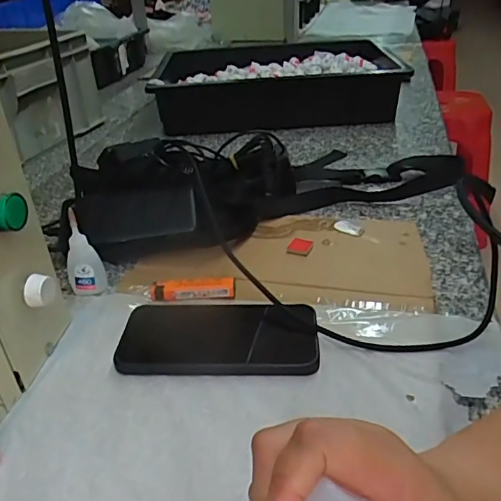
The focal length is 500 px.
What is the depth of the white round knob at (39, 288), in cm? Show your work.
Edge pixels: (23, 290), (59, 290)
Real size ≈ 2.8 cm
Apparent size = 59 - 23 = 36 px
Depth = focal length · real size / apparent size = 500 · 2.8 / 36 = 38.9 cm
